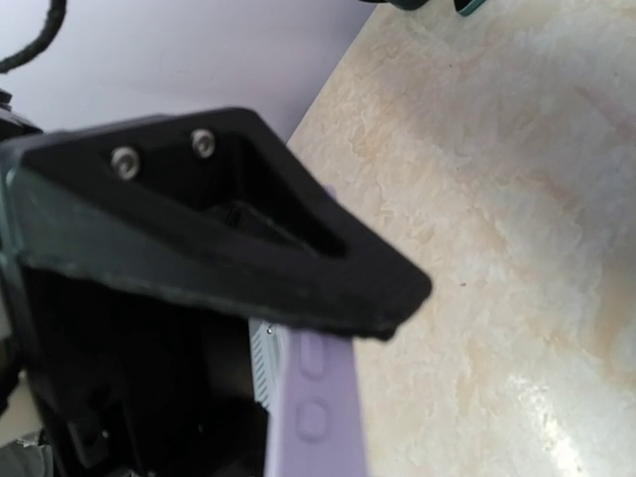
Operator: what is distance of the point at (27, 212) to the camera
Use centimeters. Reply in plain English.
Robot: The point at (27, 212) is at a depth of 8.8 centimeters.
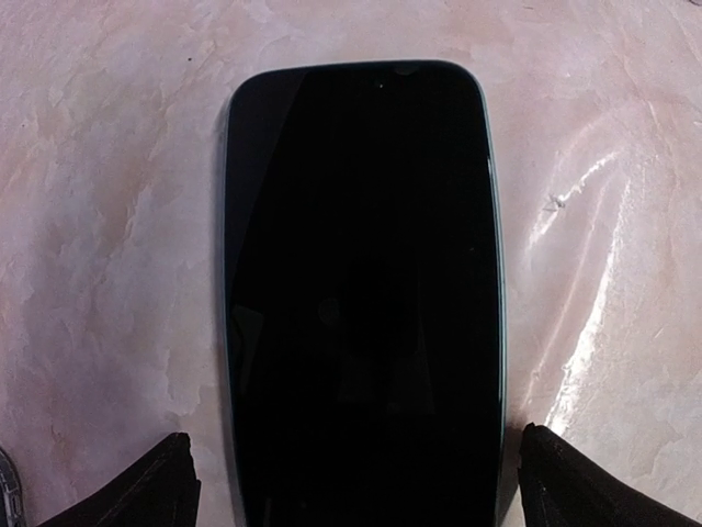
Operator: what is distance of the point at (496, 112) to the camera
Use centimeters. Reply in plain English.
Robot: The point at (496, 112) is at a depth of 10.4 centimeters.
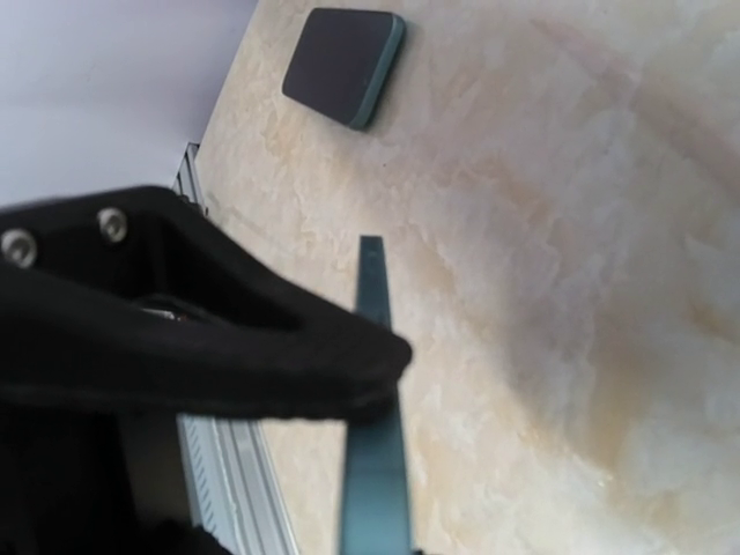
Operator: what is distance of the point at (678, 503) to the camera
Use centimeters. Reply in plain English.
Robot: The point at (678, 503) is at a depth of 15.2 centimeters.
